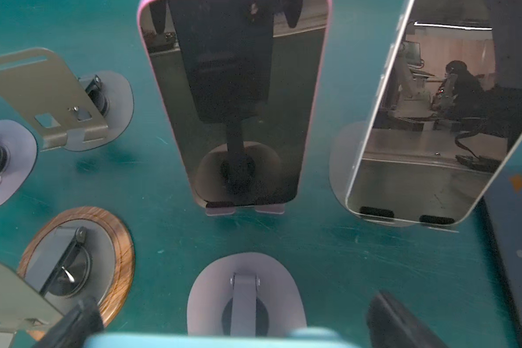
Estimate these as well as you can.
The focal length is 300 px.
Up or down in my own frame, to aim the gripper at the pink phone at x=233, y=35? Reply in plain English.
Shift up.
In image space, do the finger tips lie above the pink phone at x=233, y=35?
No.
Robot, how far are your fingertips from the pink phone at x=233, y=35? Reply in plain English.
About 9.0 cm from the pink phone.
